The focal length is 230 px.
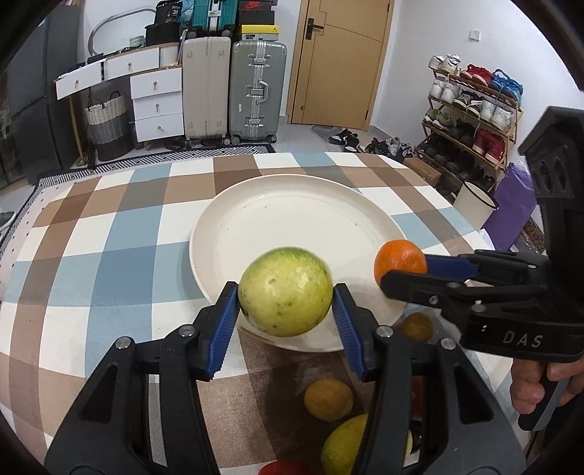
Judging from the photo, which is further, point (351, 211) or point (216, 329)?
point (351, 211)

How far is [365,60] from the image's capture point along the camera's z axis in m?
1.865

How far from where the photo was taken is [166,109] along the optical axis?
4.493 ft

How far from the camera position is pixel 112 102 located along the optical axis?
114.5cm

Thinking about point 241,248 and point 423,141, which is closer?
point 241,248

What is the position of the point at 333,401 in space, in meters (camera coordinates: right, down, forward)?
(0.032, 0.116, 0.116)

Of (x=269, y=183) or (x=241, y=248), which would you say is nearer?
(x=241, y=248)

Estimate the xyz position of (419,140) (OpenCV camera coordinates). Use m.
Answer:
(1.361, -0.904, 1.862)

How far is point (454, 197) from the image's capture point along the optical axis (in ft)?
4.457

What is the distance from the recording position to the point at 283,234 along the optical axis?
26.6cm

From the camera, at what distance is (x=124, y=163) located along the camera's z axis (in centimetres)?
140.4

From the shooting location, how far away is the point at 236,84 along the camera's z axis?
52.84 inches

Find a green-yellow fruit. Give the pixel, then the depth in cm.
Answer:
[284,291], 10.2 cm

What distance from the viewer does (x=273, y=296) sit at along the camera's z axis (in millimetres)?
102

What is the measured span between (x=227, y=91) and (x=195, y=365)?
1.738m

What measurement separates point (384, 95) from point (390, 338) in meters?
2.929

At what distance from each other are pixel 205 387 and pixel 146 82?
1.845 m

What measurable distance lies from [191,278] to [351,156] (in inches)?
16.85
